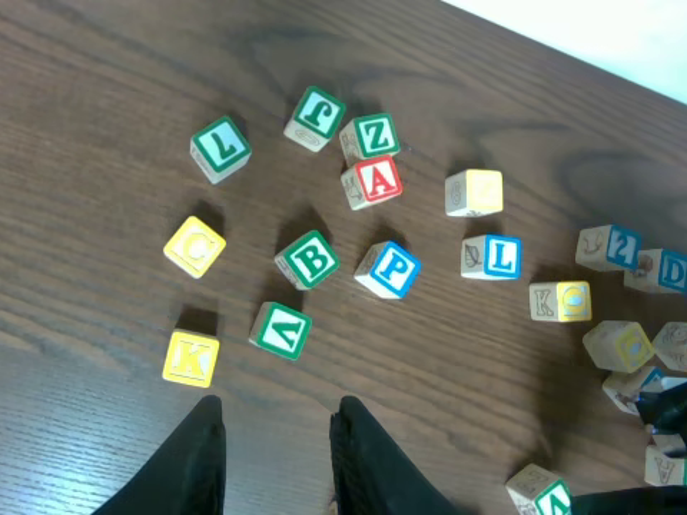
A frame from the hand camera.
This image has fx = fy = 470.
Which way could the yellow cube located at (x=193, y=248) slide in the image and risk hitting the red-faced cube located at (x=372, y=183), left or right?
right
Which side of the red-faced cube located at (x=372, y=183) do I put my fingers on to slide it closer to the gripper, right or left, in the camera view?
right
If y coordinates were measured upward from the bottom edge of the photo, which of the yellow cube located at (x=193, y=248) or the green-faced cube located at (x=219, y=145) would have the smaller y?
the yellow cube
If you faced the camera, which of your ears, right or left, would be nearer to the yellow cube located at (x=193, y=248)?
right
